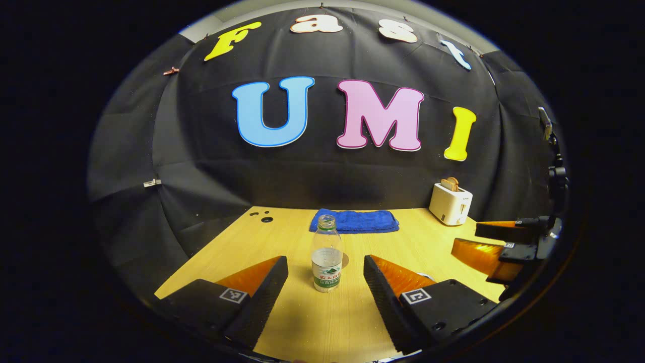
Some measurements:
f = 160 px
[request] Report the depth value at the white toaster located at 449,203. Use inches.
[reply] 20.2 in.
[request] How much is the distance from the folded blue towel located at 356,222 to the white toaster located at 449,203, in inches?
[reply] 16.3 in.
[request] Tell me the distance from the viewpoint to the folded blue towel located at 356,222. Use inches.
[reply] 23.1 in.
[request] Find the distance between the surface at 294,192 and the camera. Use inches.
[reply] 26.8 in.
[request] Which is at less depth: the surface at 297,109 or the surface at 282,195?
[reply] The surface at 297,109.
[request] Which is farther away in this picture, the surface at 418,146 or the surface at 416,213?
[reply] The surface at 416,213.
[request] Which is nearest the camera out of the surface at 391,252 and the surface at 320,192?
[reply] The surface at 391,252.
